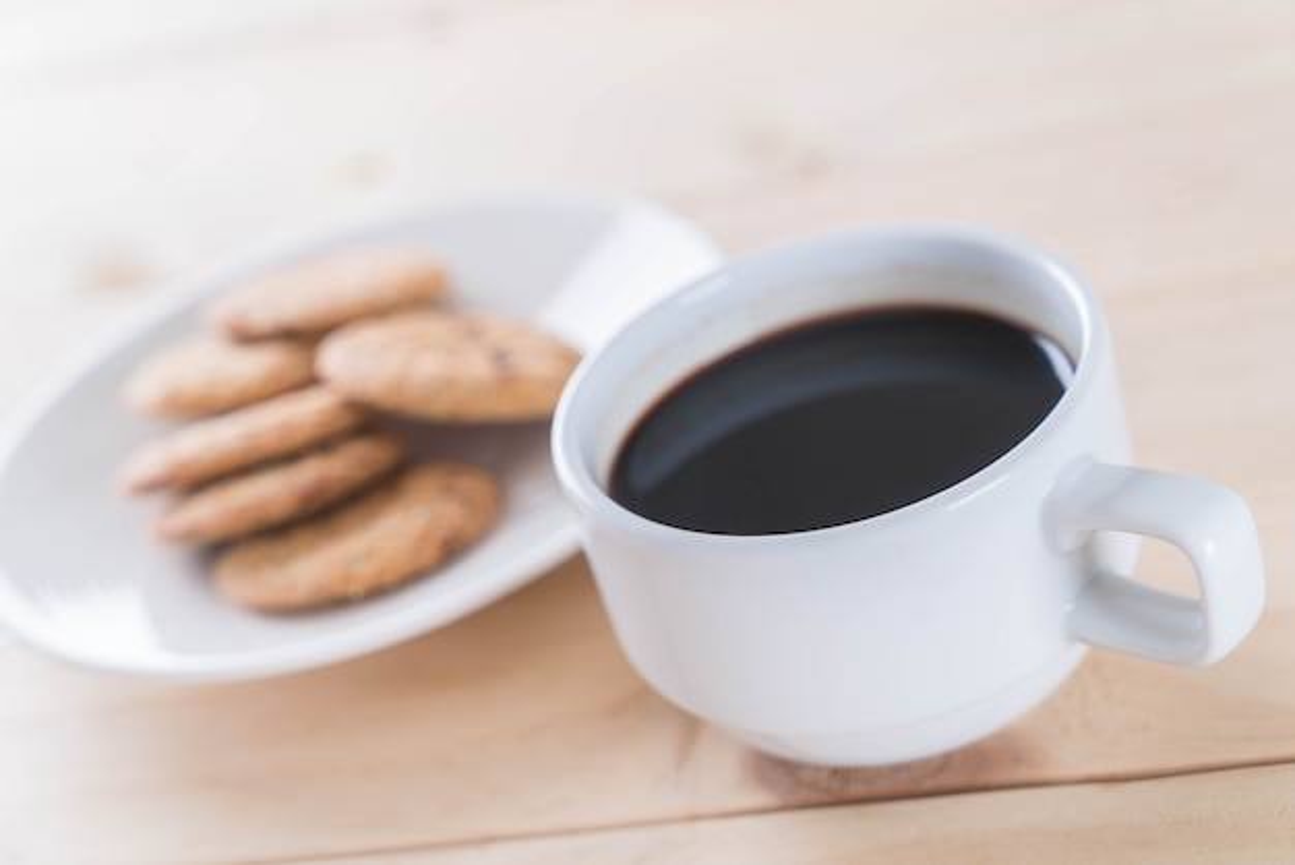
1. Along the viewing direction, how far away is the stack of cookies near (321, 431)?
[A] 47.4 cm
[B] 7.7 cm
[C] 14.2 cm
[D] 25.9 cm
A
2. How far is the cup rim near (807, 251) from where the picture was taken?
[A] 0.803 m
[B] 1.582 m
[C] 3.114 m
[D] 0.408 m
D
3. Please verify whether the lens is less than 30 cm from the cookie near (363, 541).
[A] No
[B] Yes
A
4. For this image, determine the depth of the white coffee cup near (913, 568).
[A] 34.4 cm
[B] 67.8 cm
A
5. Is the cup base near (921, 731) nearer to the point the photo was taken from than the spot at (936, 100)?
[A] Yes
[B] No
A
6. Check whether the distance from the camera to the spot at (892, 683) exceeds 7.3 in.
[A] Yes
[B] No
A
